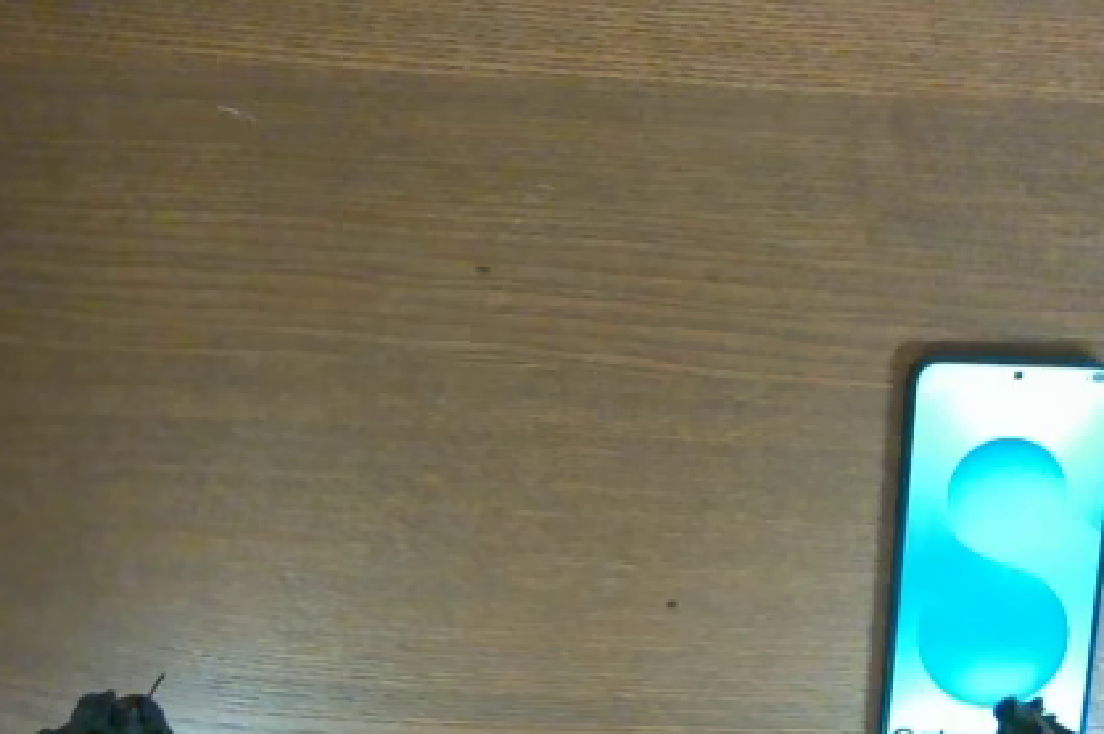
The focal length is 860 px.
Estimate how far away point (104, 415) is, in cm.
33.2
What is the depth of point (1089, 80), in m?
0.31
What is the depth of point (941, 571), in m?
0.32
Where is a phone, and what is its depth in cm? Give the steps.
Pixel: (1010, 442)
Edge pixels: (896, 557), (1101, 575)
Apparent size = sqrt((1101 - 896)^2 + (575 - 557)^2) = 206 px
Real size: about 7.6 cm
Distance from the camera = focal length * real size / apparent size = 860 * 7.6 / 206 = 31.7 cm
